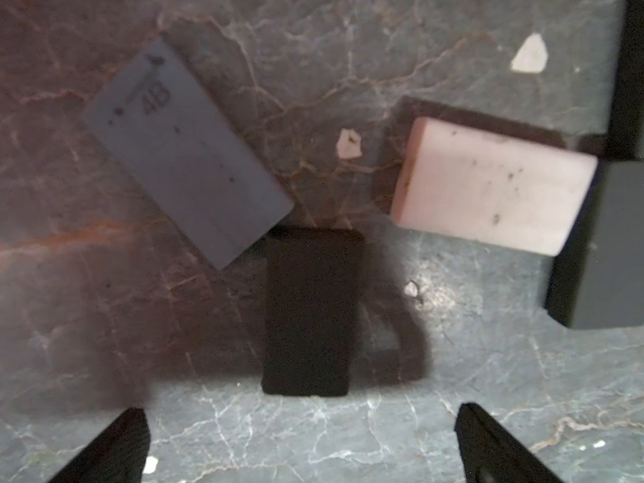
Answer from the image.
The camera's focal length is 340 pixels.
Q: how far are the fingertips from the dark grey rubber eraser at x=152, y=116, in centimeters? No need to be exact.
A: 8 centimetres
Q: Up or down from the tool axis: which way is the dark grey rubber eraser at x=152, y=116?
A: up
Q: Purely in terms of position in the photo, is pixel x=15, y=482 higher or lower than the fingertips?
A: lower
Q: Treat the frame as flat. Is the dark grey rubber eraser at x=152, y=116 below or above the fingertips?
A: above
